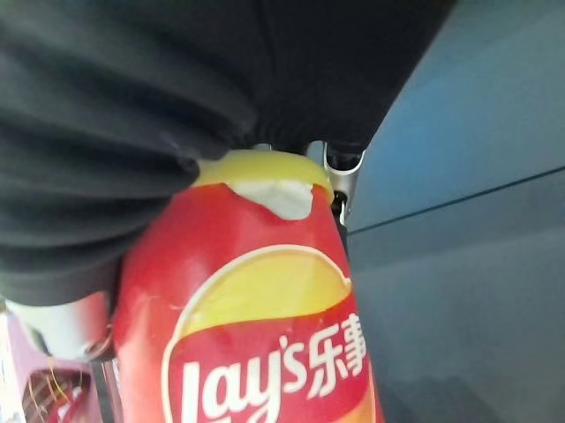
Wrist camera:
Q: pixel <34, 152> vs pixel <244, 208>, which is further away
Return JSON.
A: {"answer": "pixel <244, 208>"}
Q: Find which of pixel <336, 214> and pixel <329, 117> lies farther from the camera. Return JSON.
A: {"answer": "pixel <336, 214>"}
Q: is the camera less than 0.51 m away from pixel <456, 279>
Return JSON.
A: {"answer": true}
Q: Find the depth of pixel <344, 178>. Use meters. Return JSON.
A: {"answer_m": 0.115}
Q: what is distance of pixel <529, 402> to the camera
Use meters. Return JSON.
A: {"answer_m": 0.211}
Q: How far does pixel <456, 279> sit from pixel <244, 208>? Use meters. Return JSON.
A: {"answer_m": 0.240}
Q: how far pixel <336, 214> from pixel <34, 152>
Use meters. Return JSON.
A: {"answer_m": 0.102}
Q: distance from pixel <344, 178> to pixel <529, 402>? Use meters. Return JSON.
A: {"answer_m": 0.251}
